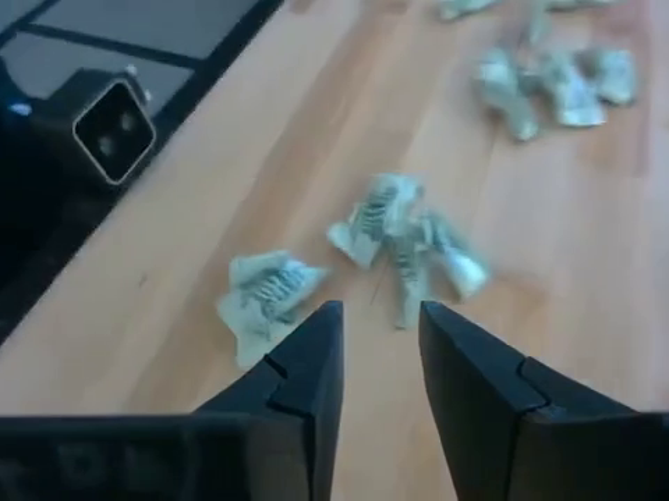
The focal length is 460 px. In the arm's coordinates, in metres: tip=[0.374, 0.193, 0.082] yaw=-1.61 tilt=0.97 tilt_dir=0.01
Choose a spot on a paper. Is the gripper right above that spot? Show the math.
Paper: pixel (356, 235)
Going straight down, the gripper lands at: (391, 423)
Gap right in the image ≈ -0.013 m
Gap up in the image ≈ 0.089 m
Image right, in the arm's axes = (cos(yaw), sin(yaw)) = (cos(-1.61), sin(-1.61)) = (-0.039, -0.999)
Image up, in the arm's axes = (-sin(yaw), cos(yaw)) = (0.999, -0.039)
Move = gap right * image right + gap up * image up = -0.013 * (-0.039, -0.999) + 0.089 * (0.999, -0.039) = (0.089, 0.010) m
New position = tip + move = (0.374, 0.193) + (0.089, 0.010) = (0.463, 0.203) m
Length of the move = sqrt(0.089^2 + 0.010^2) = 0.090 m
Lined up (within 0.02 m)? 0.090 >= 0.02, so no
